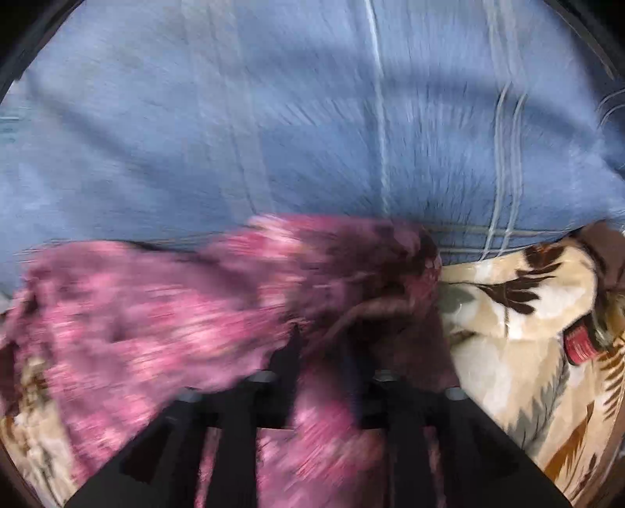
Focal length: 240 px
Input: How far is pixel column 332, row 204 away from pixel column 269, row 181?
A: 4.2 centimetres
B: 2.0 centimetres
Output: A
Input: What depth does the camera see pixel column 172, row 215 at?
A: 8.2 centimetres
B: 2.3 centimetres
C: 4.3 centimetres
D: 15.5 centimetres
Output: D
Input: Say the depth of pixel column 269, row 181.
A: 13.9 centimetres
B: 29.7 centimetres
Output: A
